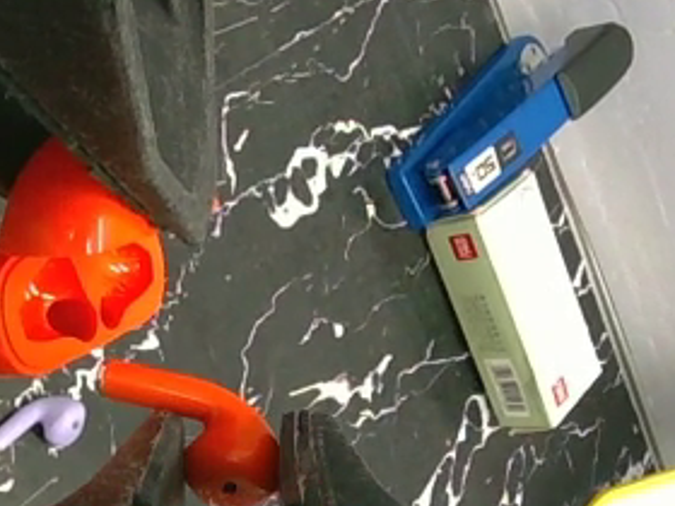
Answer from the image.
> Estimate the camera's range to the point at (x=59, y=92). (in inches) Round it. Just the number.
4
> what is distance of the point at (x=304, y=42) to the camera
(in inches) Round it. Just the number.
16
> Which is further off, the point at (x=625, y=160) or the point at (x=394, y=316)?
point at (x=625, y=160)
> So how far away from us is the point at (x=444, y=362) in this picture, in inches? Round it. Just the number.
18
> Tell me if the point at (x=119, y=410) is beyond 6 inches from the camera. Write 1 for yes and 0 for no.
1
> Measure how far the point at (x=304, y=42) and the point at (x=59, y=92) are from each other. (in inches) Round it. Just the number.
12
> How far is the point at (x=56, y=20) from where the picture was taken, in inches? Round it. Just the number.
4
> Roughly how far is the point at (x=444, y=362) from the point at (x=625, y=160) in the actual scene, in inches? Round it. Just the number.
7
